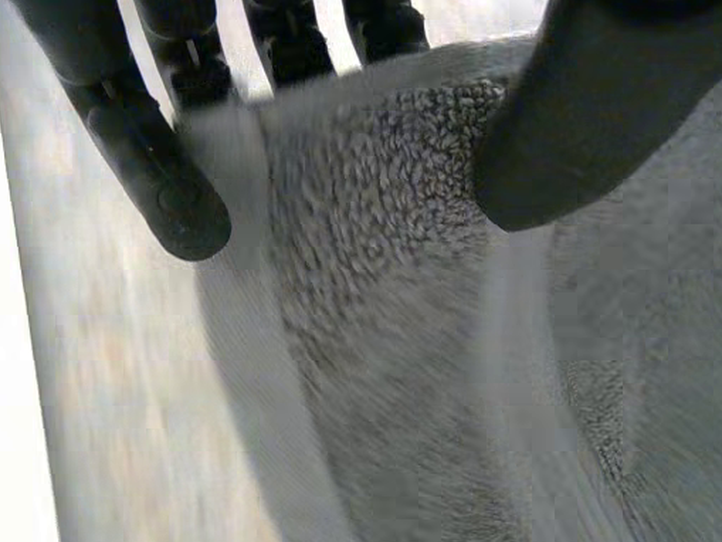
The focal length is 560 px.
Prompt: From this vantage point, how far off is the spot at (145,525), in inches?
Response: Approximately 19.4 in

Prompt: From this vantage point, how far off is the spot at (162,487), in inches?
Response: Approximately 19.8 in

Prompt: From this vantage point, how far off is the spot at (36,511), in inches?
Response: Approximately 20.1 in

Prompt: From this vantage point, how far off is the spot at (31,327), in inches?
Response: Approximately 22.8 in

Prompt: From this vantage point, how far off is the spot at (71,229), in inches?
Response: Approximately 24.2 in

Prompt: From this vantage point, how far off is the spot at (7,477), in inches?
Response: Approximately 20.1 in

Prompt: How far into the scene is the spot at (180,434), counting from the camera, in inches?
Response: Approximately 20.5 in

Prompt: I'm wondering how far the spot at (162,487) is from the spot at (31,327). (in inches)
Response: Approximately 9.0 in

